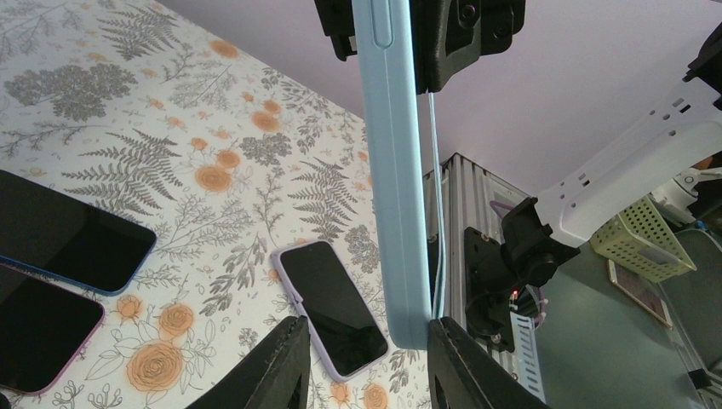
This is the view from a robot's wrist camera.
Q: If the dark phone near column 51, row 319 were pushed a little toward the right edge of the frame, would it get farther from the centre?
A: no
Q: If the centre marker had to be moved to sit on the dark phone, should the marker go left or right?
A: left
